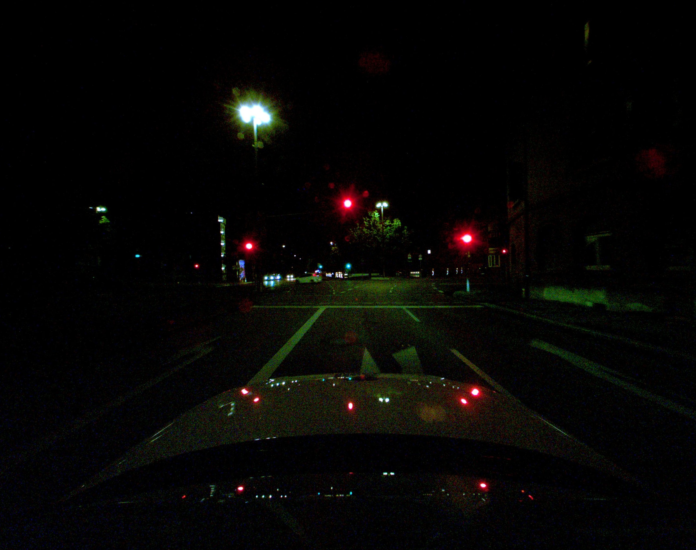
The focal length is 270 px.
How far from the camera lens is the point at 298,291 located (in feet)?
70.1

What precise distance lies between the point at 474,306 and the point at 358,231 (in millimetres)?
38878

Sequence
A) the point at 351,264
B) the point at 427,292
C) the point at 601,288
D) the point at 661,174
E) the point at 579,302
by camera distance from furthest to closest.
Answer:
1. the point at 351,264
2. the point at 427,292
3. the point at 579,302
4. the point at 601,288
5. the point at 661,174

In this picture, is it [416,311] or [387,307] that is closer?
[416,311]

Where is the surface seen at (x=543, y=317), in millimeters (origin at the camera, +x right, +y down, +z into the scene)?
(5544, 1184, 7568)

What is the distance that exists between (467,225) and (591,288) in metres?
8.49

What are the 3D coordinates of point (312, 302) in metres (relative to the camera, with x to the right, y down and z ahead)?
(-1.76, 1.36, 13.56)

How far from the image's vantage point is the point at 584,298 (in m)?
8.90

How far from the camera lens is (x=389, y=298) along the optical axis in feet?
48.0

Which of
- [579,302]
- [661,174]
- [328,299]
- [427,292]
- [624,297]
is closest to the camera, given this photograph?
[661,174]

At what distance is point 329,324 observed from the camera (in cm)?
778

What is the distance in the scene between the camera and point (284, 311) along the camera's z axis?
10.8m

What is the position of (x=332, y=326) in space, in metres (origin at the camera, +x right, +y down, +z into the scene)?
(-0.44, 1.42, 7.57)

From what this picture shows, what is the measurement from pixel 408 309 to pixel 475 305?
3.01 metres

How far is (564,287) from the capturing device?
9.72 meters

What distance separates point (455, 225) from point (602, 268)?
8.42 m

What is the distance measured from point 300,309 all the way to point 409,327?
5.34 meters

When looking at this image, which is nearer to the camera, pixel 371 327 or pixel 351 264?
pixel 371 327

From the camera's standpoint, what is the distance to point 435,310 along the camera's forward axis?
1005cm

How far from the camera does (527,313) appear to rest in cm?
824

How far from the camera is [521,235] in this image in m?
12.8

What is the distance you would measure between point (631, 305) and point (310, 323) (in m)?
9.11

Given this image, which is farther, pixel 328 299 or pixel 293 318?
pixel 328 299
